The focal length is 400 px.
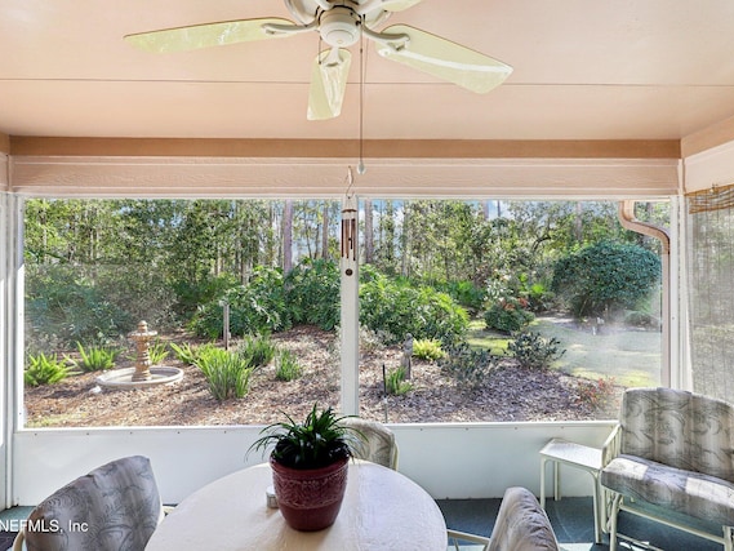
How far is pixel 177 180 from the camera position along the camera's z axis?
2.69 meters

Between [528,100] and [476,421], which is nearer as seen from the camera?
[528,100]

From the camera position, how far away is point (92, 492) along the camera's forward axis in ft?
4.59

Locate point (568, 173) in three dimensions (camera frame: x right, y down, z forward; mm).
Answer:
(1401, -711, 2799)

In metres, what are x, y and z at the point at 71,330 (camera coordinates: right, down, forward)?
(-2.09, 0.39, 2.76)

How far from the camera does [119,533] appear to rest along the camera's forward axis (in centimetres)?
141

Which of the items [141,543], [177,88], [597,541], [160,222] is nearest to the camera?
[141,543]

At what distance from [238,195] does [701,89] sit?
8.91 ft

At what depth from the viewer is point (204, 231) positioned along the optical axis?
2.82 metres

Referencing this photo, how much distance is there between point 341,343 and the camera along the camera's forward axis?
2842 millimetres

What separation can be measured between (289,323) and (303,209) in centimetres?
83

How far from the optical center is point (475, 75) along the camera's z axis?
1.32 m

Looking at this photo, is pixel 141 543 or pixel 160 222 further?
pixel 160 222

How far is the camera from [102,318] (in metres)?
2.78

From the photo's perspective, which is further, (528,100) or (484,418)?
(484,418)

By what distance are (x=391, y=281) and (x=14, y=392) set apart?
269cm

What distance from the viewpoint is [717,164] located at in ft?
8.27

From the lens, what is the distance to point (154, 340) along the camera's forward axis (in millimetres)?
2819

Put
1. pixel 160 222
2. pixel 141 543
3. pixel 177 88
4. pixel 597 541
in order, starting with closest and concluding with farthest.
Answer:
1. pixel 141 543
2. pixel 177 88
3. pixel 597 541
4. pixel 160 222

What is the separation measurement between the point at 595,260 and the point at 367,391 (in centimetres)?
193

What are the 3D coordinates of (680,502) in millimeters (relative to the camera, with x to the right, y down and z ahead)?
(1596, 1158, 2059)

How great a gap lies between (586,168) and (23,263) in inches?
156

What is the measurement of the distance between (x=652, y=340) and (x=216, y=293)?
10.5ft
